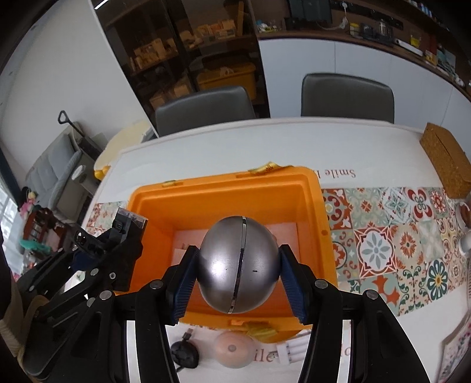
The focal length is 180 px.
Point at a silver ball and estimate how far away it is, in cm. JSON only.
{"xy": [239, 262], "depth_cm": 9.7}
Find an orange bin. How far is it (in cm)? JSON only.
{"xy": [287, 194], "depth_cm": 25.8}
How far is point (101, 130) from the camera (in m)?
1.468
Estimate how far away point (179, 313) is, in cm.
7.1
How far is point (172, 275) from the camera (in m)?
0.085
